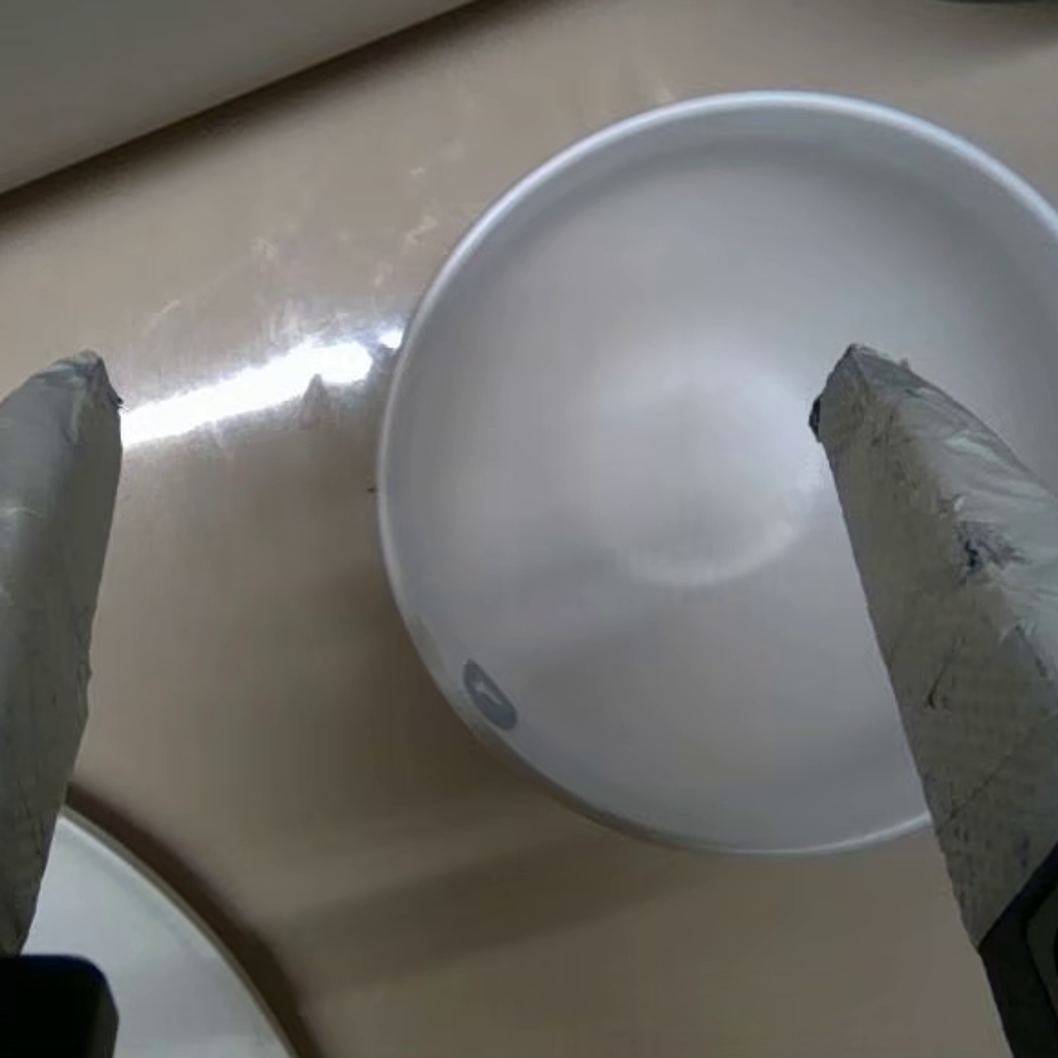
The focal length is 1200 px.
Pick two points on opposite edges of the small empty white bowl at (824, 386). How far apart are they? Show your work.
Physical size ≈ 11.3 cm
Edges: (498, 753), (1014, 173)
Size in the image = √((1014 - 498)² + (753 - 173)²) = 776 px
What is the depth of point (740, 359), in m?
0.239
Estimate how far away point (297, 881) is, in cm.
24.6
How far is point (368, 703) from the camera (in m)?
0.244
